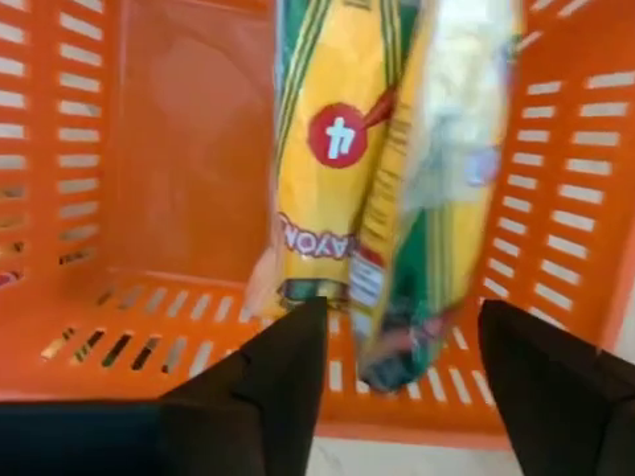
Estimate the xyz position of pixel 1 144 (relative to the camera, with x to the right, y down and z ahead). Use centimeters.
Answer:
(-7.3, -2.2, 10.7)

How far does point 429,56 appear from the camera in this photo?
0.282 feet

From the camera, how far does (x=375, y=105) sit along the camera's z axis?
9.8cm

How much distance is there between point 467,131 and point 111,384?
10.2 cm

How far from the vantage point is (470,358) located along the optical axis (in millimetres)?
128

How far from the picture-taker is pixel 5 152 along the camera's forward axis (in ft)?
0.36

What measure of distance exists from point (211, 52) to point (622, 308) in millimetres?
137

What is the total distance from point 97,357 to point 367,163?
84mm

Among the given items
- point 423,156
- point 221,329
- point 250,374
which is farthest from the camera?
point 221,329

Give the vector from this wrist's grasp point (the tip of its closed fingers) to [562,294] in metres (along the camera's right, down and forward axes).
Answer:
(0.047, -0.004, 0.005)

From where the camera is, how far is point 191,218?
147 mm

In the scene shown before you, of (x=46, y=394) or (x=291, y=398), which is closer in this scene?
(x=291, y=398)

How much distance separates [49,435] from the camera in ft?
0.12

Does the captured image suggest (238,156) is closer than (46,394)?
No

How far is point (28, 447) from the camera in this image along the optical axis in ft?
0.12

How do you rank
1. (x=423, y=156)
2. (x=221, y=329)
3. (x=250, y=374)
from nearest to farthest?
1. (x=250, y=374)
2. (x=423, y=156)
3. (x=221, y=329)

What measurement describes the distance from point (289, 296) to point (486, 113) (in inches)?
2.68

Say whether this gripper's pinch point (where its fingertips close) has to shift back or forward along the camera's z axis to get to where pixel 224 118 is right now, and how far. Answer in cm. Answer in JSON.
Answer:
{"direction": "forward", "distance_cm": 3.2}

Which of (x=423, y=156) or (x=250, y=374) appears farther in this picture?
(x=423, y=156)

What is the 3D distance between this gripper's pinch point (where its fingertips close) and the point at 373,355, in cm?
1.4

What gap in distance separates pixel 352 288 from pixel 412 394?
34 millimetres

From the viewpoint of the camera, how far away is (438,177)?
0.09 m

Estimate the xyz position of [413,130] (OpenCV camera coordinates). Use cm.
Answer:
(2.1, -2.3, 9.2)

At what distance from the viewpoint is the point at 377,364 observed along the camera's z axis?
112 mm

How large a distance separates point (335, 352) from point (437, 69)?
8.0cm

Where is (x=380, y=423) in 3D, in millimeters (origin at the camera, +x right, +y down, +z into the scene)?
(16, 47, 106)

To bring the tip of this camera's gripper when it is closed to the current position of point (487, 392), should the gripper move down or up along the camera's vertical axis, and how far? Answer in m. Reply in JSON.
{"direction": "down", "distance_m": 0.025}
